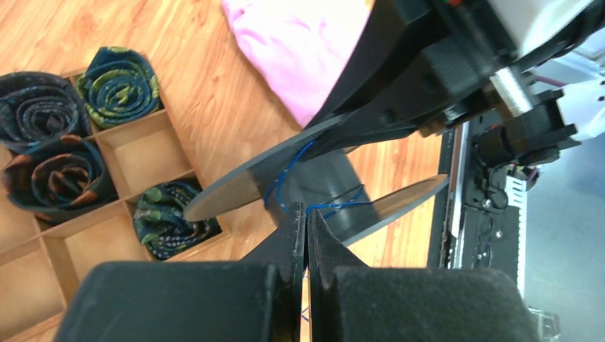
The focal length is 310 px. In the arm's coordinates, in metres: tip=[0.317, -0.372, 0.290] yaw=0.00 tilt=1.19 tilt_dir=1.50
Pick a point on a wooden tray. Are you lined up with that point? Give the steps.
Wooden tray: pixel (49, 254)
Where the gripper would land, going straight down: (273, 250)
Offset right in the picture ~ -0.234 m
Offset up in the picture ~ -0.016 m
Picture right, in the arm's axes = (cos(yaw), sin(yaw)) = (cos(0.00), sin(0.00)) = (1.000, 0.000)
Picture up, in the arm's axes = (-sin(yaw), cos(yaw)) = (0.000, 1.000)
Move = offset right * picture right + offset up * picture up = -0.234 * (1.000, 0.000) + (-0.016) * (0.000, 1.000) = (-0.234, -0.016) m
Goal = tip + move = (0.317, -0.372) + (-0.234, -0.016) = (0.083, -0.388) m
Length of the move = sqrt((-0.234)**2 + (-0.016)**2) = 0.235 m
Lined up (within 0.02 m)? 0.235 >= 0.02, so no
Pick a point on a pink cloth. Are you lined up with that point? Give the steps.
Pink cloth: pixel (297, 35)
Where the gripper would land, going straight down: (273, 250)
Offset right in the picture ~ 0.017 m
Offset up in the picture ~ 0.318 m
Picture right, in the arm's axes = (cos(yaw), sin(yaw)) = (cos(0.00), sin(0.00)) = (1.000, 0.000)
Picture up, in the arm's axes = (-sin(yaw), cos(yaw)) = (0.000, 1.000)
Move = offset right * picture right + offset up * picture up = 0.017 * (1.000, 0.000) + 0.318 * (0.000, 1.000) = (0.017, 0.318) m
Goal = tip + move = (0.317, -0.372) + (0.017, 0.318) = (0.334, -0.054) m
Length of the move = sqrt(0.017**2 + 0.318**2) = 0.318 m
Lined up (within 0.02 m)? 0.318 >= 0.02, so no
